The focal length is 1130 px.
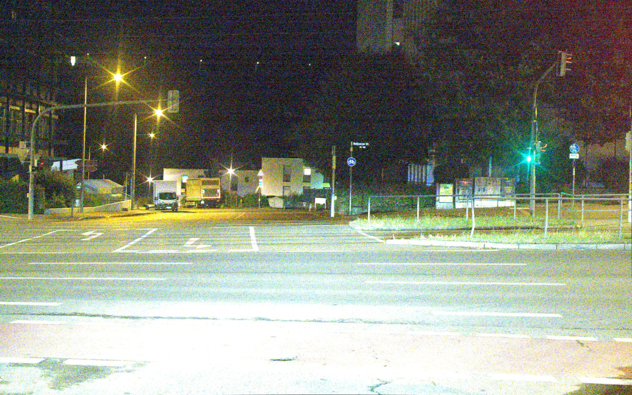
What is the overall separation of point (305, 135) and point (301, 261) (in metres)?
56.9

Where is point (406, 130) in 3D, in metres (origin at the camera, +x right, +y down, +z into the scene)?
(4.78, -3.20, 58.04)

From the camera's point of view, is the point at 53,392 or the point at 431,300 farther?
the point at 431,300

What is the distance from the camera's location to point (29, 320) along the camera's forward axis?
484 inches

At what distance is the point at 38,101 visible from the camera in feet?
245

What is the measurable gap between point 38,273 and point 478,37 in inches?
1530

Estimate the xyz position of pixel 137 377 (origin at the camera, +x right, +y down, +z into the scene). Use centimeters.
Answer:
(-138, 143, 883)

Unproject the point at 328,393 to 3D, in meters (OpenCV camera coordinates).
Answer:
(0.11, 1.47, 8.37)

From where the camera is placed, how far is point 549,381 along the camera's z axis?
29.9ft

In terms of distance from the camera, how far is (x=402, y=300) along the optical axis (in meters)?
14.9

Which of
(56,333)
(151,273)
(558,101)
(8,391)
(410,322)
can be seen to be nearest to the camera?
(8,391)

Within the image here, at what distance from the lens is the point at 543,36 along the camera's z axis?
56.0 m

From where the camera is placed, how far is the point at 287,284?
1670 centimetres

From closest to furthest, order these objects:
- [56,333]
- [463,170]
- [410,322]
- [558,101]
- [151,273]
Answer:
[56,333]
[410,322]
[151,273]
[558,101]
[463,170]

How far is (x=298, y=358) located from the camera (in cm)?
997

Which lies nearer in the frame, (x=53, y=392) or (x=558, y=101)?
(x=53, y=392)

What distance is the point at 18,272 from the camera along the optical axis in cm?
1854

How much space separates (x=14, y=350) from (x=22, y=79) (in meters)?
63.2

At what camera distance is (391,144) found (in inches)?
2280

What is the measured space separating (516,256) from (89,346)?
13105 mm

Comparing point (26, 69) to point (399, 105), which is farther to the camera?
point (26, 69)

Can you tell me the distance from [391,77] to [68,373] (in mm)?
50383

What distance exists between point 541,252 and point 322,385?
48.2 feet
